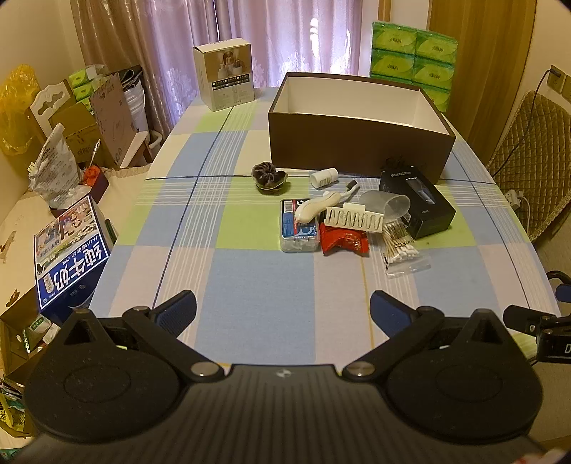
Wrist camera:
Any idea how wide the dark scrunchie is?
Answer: 2.5 inches
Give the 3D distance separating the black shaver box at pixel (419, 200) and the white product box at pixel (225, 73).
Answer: 22.7 inches
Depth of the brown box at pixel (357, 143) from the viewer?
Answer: 17.4 inches
